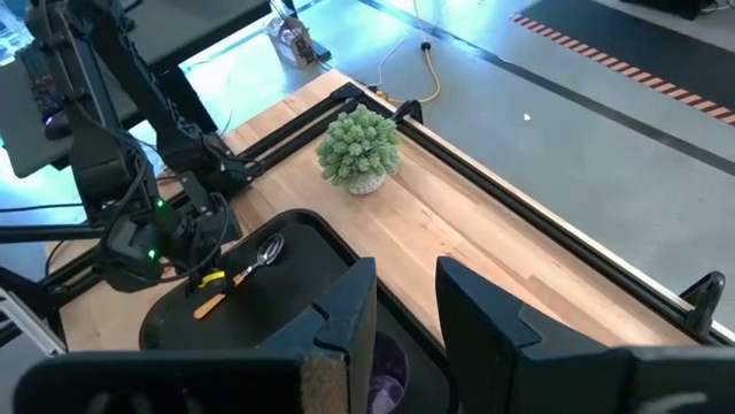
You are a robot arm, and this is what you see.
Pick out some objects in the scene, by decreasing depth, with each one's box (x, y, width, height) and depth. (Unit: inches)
spoon with wooden handle: [193, 233, 92, 87]; 26.4 in
black tray: [139, 209, 319, 204]; 25.8 in
green potted plant: [317, 105, 83, 89]; 24.3 in
dark purple cup: [368, 331, 41, 83]; 20.8 in

